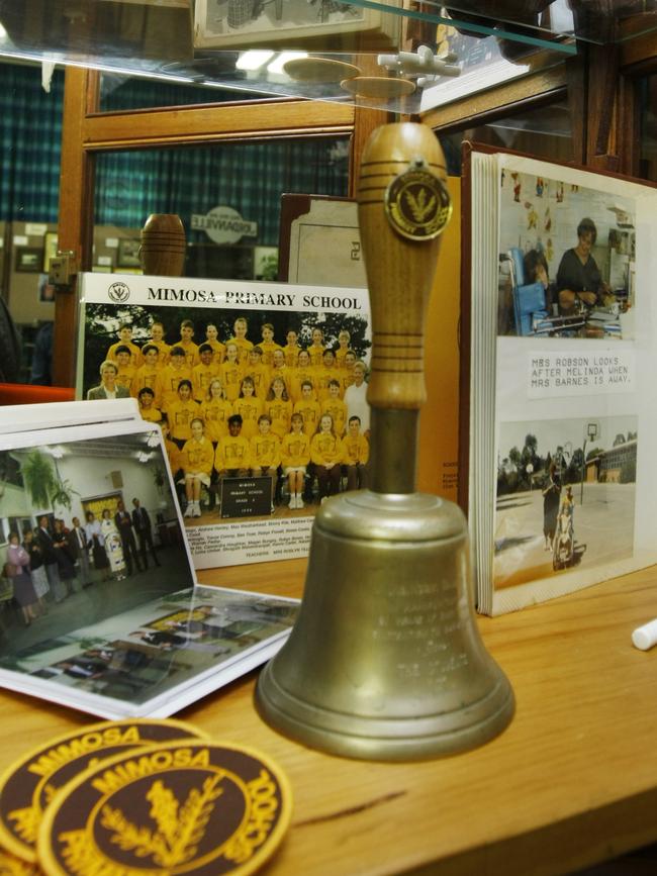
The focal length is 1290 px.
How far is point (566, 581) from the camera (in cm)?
71.3
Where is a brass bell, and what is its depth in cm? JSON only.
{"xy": [392, 532], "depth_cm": 54.3}
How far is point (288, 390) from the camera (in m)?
0.757
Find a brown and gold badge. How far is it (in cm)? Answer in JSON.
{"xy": [417, 203], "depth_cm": 53.0}
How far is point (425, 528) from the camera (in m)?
0.547
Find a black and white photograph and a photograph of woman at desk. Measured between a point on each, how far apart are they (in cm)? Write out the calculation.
Black and white photograph: at (563, 495), depth ≈ 70.5 cm
Photograph of woman at desk: at (562, 263), depth ≈ 69.2 cm
Gap across the image ≈ 12.6 cm
Depth gap = 70.5 - 69.2 = 1.3 cm
Distance = sqrt(gap across the image^2 + depth gap^2) = sqrt(12.6^2 + 1.3^2) = 12.7 cm
